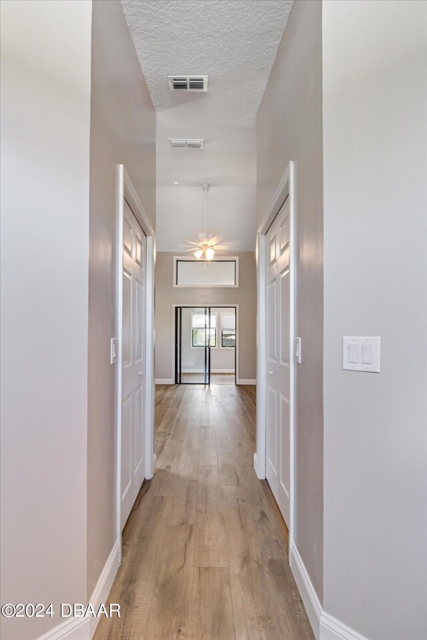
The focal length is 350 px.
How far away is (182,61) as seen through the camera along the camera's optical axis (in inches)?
94.7

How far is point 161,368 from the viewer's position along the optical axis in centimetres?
841

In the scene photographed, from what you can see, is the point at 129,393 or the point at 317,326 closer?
the point at 317,326

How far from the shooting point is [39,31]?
4.27ft

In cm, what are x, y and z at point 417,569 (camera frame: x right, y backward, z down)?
(71, -121, 86)

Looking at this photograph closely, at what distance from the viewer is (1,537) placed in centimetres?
117

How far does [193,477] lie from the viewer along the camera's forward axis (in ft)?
9.57

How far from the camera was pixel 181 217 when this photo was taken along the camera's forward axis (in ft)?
23.3

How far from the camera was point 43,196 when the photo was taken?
1.28 m

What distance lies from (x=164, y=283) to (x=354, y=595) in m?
7.56

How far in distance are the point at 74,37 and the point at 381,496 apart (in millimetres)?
2126

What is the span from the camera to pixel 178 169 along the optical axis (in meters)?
4.84

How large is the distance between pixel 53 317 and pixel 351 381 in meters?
1.15

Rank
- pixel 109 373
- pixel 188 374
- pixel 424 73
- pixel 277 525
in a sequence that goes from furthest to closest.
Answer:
pixel 188 374
pixel 277 525
pixel 109 373
pixel 424 73

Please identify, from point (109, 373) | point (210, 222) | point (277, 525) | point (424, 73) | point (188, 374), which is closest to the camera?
point (424, 73)

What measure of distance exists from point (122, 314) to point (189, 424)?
10.2ft

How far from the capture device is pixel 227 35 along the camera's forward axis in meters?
2.17

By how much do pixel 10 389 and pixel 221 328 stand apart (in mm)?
8649

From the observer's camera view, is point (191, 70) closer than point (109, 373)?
No

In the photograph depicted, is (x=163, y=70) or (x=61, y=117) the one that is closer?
(x=61, y=117)

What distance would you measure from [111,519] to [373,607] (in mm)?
1194

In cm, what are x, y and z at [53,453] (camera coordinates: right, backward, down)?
(-60, -129, 49)

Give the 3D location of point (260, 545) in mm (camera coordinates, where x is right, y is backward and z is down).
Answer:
(271, -2004, 1297)
